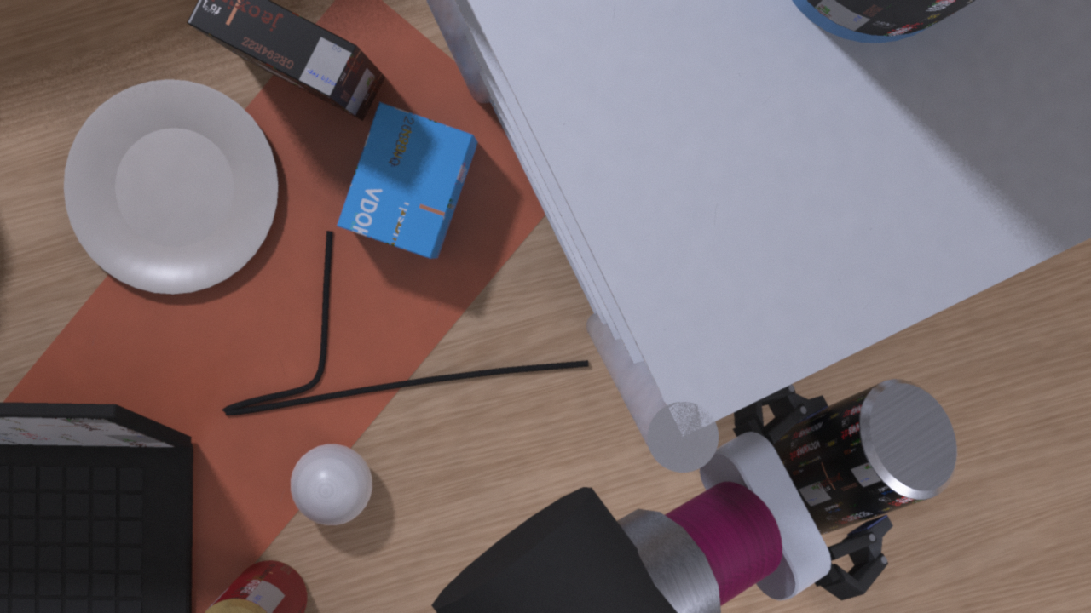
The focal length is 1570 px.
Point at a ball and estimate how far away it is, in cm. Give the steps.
Position in the image: (331, 484)
Edge pixels: (291, 484), (372, 484)
Apparent size = 372 - 291 = 81 px
Physical size ≈ 5.5 cm
Distance from the camera = focal length * physical size / apparent size = 1570 * 5.5 / 81 = 106.6 cm
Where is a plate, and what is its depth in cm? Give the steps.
Position in the image: (170, 186)
Edge pixels: (170, 79), (170, 293)
Apparent size = 293 - 79 = 214 px
Physical size ≈ 15.0 cm
Distance from the camera = focal length * physical size / apparent size = 1570 * 15.0 / 214 = 110.0 cm
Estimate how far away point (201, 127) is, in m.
1.111
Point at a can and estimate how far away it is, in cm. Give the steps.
Position in the image: (870, 455)
Edge pixels: (846, 399), (895, 509)
Apparent size = sqrt((895 - 846)^2 + (509 - 399)^2) = 120 px
Physical size ≈ 7.1 cm
Distance from the camera = focal length * physical size / apparent size = 1570 * 7.1 / 120 = 92.9 cm
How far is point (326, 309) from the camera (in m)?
1.118
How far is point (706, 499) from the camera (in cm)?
89.3
